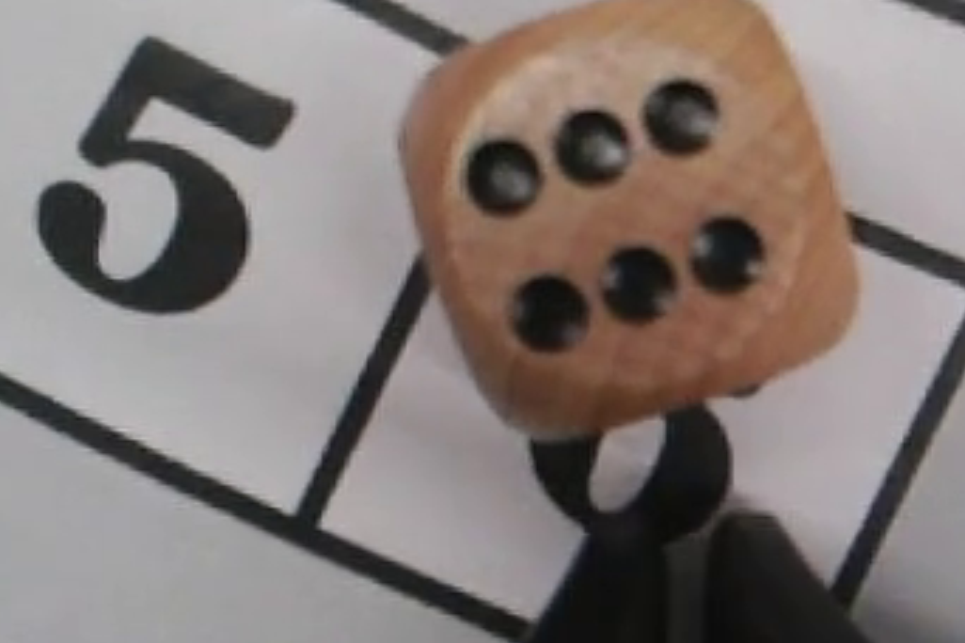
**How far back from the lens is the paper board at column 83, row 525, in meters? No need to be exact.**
It's roughly 0.13 m from the lens.

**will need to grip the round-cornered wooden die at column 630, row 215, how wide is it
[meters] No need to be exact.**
That'd be about 0.03 m.

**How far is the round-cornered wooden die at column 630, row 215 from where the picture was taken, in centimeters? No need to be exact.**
The camera is 10 cm from the round-cornered wooden die at column 630, row 215.

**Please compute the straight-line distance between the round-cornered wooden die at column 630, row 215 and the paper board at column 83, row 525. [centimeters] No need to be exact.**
I'd say 6 cm.

